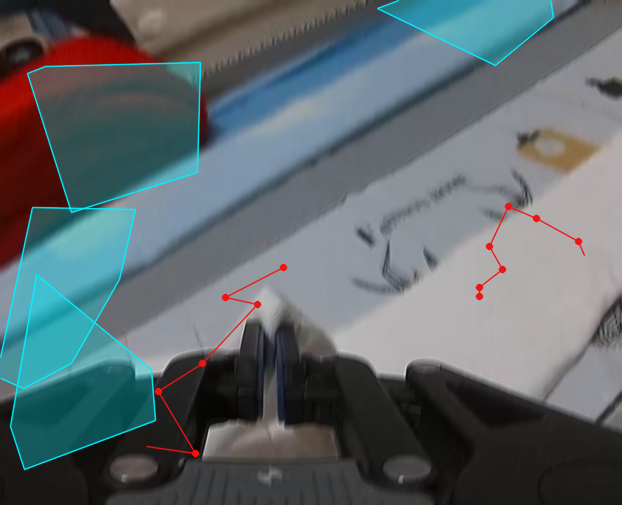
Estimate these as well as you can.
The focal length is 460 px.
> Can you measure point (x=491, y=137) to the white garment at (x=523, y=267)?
211mm
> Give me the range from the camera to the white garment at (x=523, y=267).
342mm
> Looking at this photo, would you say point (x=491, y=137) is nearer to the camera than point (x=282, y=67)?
Yep
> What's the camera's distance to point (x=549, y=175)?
411mm
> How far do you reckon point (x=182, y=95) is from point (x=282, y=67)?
294mm
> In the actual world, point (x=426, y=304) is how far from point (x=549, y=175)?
195mm
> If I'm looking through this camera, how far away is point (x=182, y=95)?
674mm
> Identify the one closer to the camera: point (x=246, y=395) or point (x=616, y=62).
Point (x=246, y=395)
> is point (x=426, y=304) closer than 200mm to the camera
Nope
